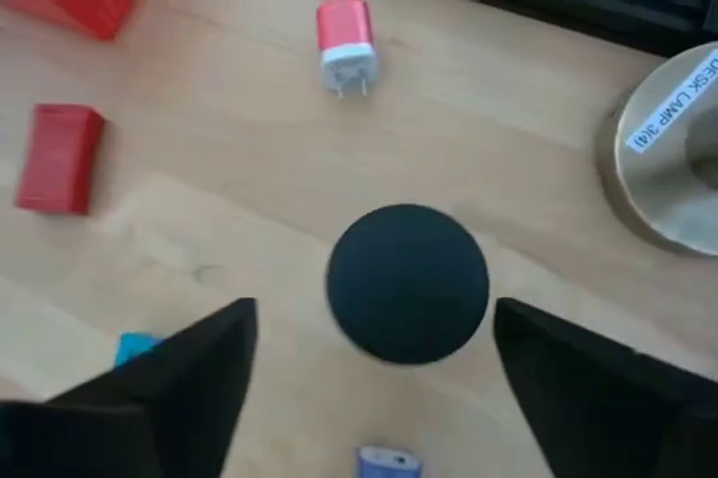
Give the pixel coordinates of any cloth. I can't find the cloth in this picture.
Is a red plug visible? yes
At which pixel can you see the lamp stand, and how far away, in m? x=690, y=146, 0.184 meters
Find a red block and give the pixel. x=60, y=159
